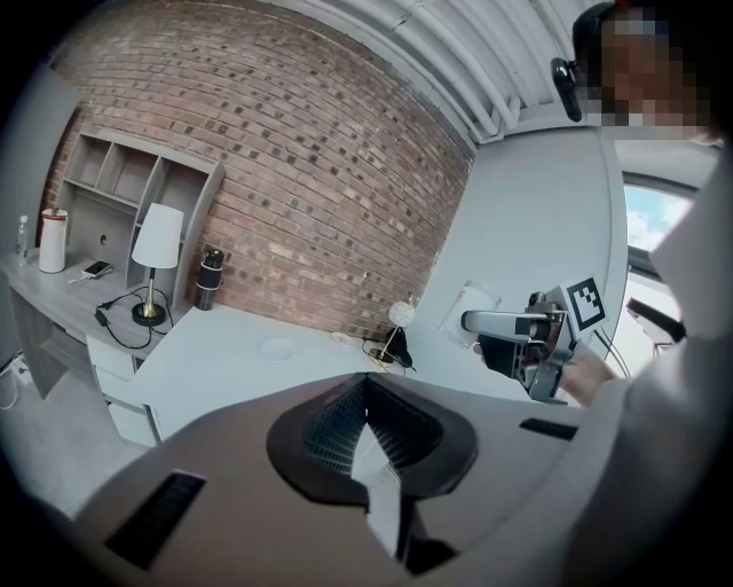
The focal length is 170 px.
(1) From the camera, how far is point column 267, row 296? Give it in metres. A rough figure will do.
Solution: ~0.80 metres.
(2) Is the point located at column 457, row 307 out past 0.4 metres from the camera?
Solution: No.
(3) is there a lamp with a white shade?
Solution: yes, there is
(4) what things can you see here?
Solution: desks, lamp, bottles, phone, shelves, gripper, person
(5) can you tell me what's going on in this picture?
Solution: a fisheye view from a gripper shows a person beside white and grey desks in a room with a brick wall, with another gripper-like device on the right.
(6) Depth of the point located at column 275, row 349 from the viewer? Give it in metres. A rough figure will do.
Solution: ~0.61 metres.
